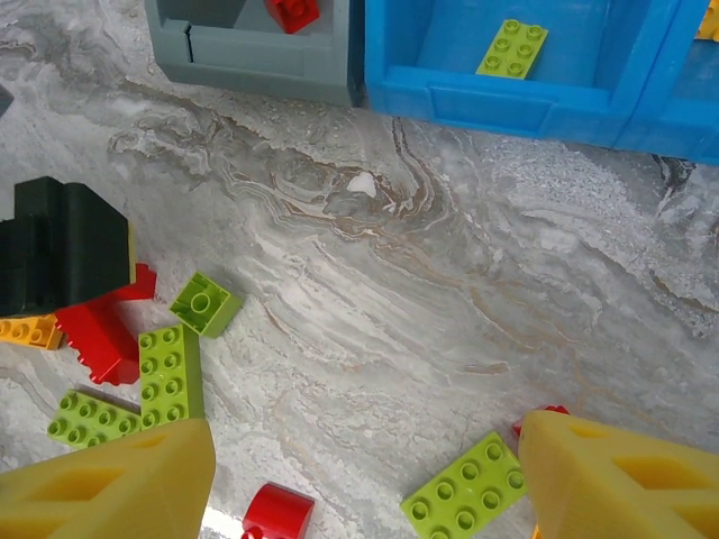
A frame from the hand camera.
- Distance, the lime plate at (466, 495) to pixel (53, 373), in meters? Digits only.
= 0.287
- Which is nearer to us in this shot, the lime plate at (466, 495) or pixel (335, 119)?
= lime plate at (466, 495)
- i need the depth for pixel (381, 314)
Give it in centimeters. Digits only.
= 27.8
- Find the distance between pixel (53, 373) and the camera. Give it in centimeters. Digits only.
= 30.7
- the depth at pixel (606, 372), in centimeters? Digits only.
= 24.5
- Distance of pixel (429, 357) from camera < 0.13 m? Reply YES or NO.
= NO
